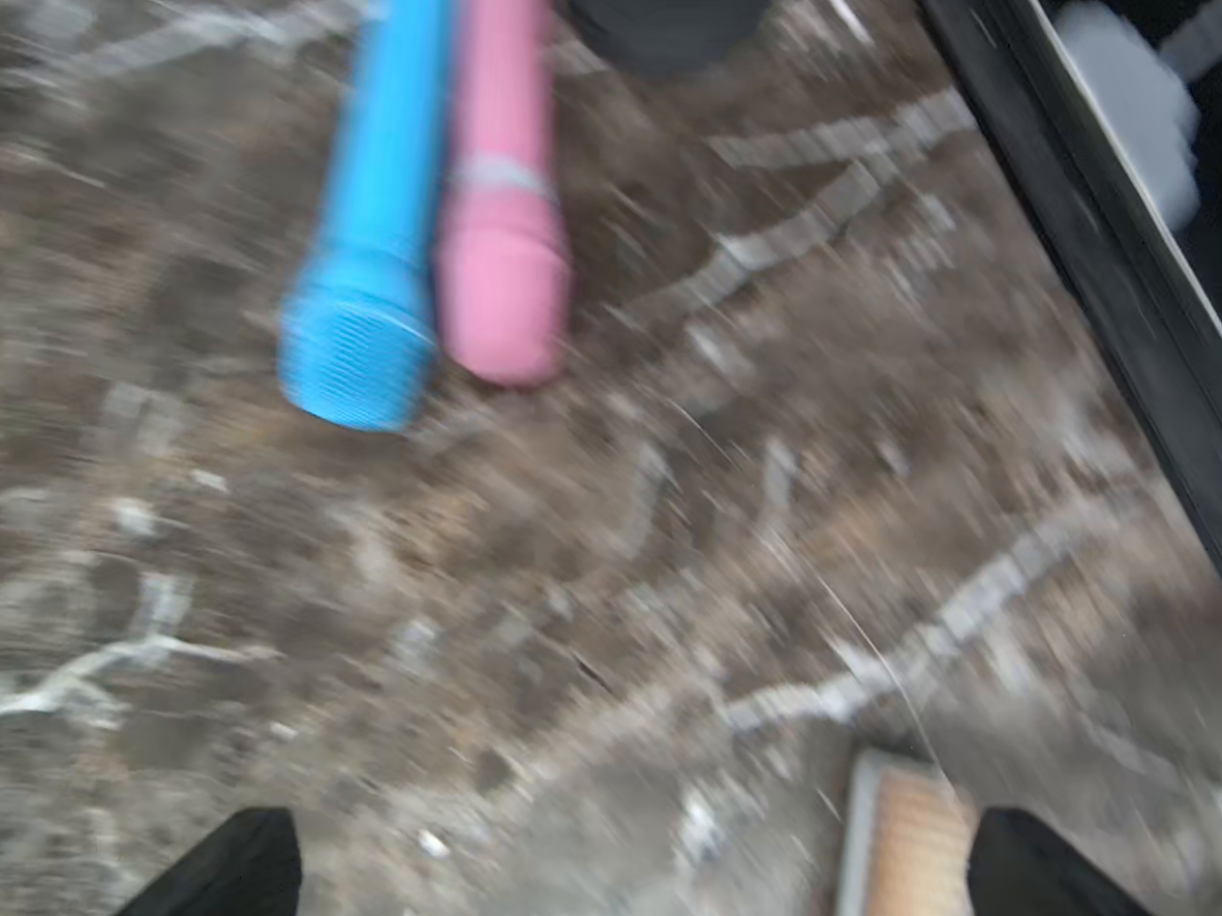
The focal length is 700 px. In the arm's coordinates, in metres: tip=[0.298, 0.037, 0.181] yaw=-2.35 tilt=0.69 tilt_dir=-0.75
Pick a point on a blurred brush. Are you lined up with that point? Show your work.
Blurred brush: pixel (903, 875)
Going straight down, the gripper lands at: (640, 694)
Error right in the picture ≈ 0.096 m
Error up in the picture ≈ -0.059 m
Picture right, in the arm's axes = (cos(yaw), sin(yaw)) = (cos(-2.35), sin(-2.35)) = (-0.703, -0.711)
Picture up, in the arm's axes = (-sin(yaw), cos(yaw)) = (0.711, -0.703)
Move = error right × picture right + error up × picture up = 0.096 × (-0.703, -0.711) + (-0.059) × (0.711, -0.703) = (-0.109, -0.027) m
Goal = tip + move = (0.298, 0.037) + (-0.109, -0.027) = (0.189, 0.010) m
Length of the move = √((-0.109)² + (-0.027)²) = 0.112 m
Lined up (within 0.02 m)? 0.112 ≥ 0.02, so no
